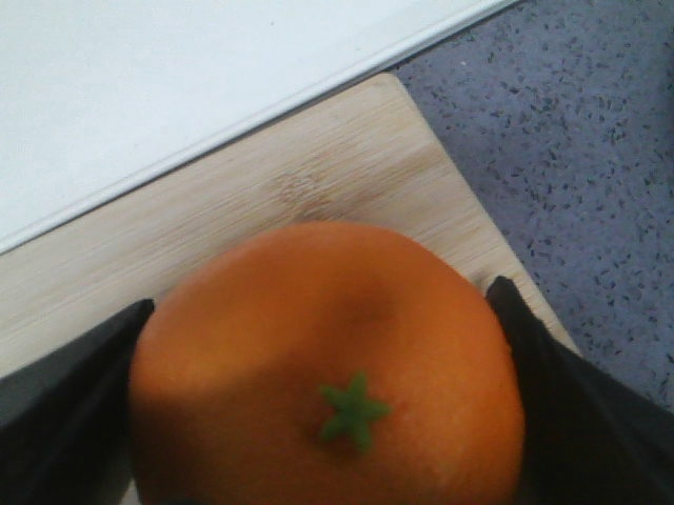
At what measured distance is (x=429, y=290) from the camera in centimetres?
8.5

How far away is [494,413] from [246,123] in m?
0.11

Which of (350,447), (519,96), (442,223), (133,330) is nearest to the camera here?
(350,447)

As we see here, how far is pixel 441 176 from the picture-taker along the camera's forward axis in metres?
0.15

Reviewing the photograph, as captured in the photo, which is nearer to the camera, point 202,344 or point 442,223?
point 202,344

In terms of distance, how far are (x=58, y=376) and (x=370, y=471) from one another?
4.6 cm

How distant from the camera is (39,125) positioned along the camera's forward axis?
16.5 cm

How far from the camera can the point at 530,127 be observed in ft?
0.54

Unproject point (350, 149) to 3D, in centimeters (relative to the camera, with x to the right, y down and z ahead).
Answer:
(0.4, -2.3, 15.1)

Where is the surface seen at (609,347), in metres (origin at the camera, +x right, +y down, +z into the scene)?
(0.076, 0.033, 0.146)

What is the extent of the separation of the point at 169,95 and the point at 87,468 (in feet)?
0.40

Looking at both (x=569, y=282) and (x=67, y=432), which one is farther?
(x=569, y=282)

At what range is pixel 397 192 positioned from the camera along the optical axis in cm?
14.7

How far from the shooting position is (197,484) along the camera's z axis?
0.239ft

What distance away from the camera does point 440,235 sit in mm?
144

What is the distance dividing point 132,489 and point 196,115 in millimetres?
108

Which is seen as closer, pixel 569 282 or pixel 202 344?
pixel 202 344

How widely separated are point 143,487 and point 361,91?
116mm

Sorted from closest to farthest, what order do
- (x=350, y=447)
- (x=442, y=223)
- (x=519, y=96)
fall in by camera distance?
1. (x=350, y=447)
2. (x=442, y=223)
3. (x=519, y=96)

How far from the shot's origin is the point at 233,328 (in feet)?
0.26

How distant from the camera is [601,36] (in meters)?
0.17

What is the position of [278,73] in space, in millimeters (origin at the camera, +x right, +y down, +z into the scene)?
(-19, -51, 169)

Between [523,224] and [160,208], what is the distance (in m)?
0.11
